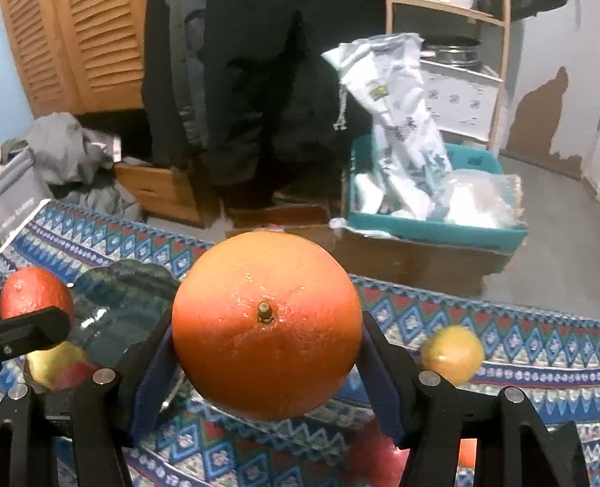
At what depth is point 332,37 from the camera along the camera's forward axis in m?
0.486

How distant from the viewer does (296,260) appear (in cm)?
9.4

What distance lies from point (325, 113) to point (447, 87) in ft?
1.014

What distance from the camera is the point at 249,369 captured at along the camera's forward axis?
0.082 m

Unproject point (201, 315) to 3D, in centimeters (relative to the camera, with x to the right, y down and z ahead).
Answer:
(-2.9, 2.1, 8.7)

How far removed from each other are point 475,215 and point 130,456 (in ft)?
2.074

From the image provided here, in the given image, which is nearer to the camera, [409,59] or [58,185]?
[409,59]

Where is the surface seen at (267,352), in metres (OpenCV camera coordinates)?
(-0.008, 0.030, 0.081)

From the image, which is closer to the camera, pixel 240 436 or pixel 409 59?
pixel 240 436

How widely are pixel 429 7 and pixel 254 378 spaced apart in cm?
78.1

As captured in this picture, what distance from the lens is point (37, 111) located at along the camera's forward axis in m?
0.814

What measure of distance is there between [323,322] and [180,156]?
691 millimetres

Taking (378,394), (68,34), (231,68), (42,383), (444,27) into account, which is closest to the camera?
(378,394)

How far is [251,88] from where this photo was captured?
1.695ft

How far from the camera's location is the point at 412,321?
34.4 centimetres

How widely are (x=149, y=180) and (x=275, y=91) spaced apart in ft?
1.834

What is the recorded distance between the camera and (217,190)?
0.976 metres

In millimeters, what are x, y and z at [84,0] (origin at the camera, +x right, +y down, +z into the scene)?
(-547, -653, 486)

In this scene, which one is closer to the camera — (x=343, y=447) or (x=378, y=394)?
(x=378, y=394)

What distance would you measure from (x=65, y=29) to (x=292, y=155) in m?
0.790

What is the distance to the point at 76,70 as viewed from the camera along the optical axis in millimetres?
657

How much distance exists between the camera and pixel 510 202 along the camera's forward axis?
1.498 feet

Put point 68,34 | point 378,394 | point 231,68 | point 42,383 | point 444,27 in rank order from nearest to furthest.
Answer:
point 378,394 < point 42,383 < point 231,68 < point 68,34 < point 444,27
